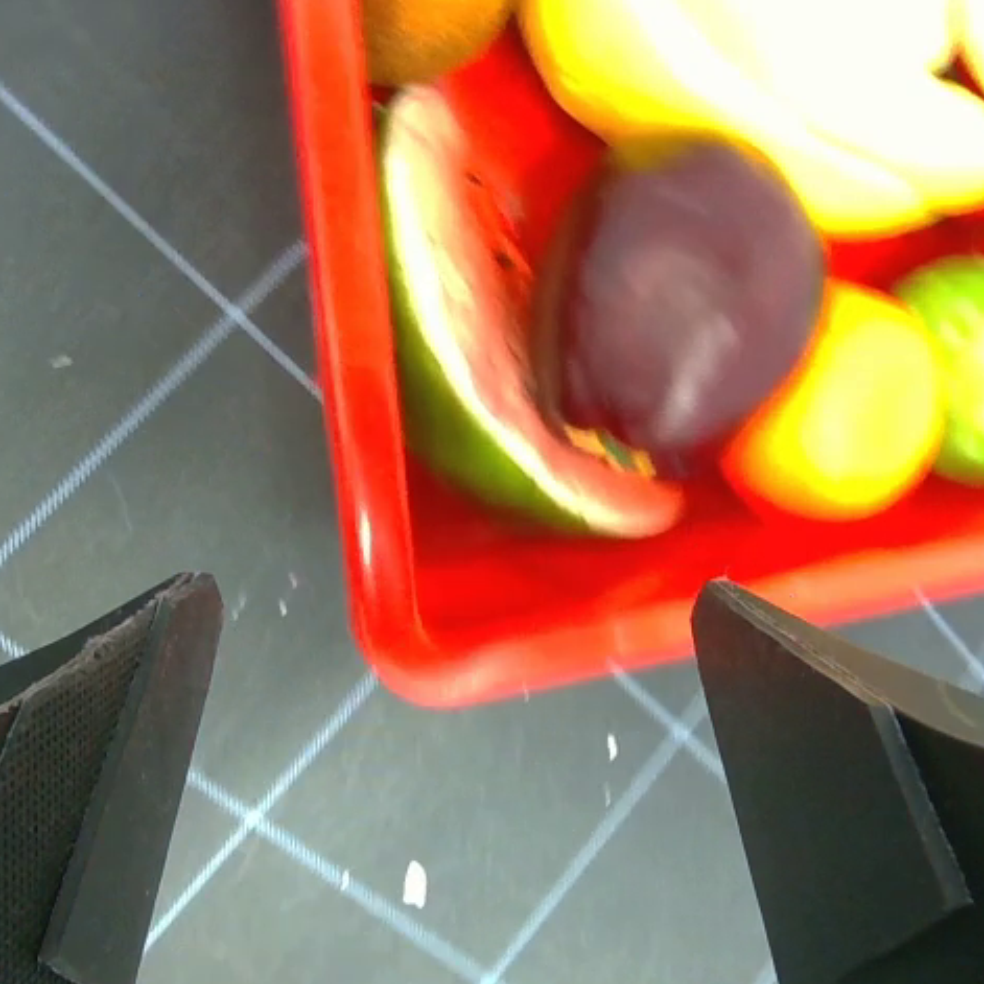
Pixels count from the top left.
[request] Cutting the print down the middle and keeping only the right piece, would you still have most of the dark red fruit near <684, 272>?
[reply] yes
[request] If the dark red fruit near <684, 272> were pushed a little toward the right edge of the frame, would it get farther from the centre?
[reply] yes
